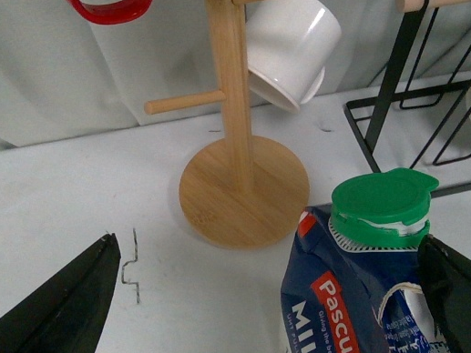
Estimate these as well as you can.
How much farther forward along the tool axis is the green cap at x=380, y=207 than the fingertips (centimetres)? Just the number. 2.0
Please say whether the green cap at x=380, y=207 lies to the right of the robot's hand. Yes
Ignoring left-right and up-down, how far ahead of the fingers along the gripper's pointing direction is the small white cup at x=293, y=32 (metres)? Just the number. 0.180
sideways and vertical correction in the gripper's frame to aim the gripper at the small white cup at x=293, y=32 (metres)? right by 0.036, then up by 0.023
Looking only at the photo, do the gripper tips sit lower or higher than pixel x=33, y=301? Higher
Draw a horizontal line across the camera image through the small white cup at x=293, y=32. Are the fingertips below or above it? Below
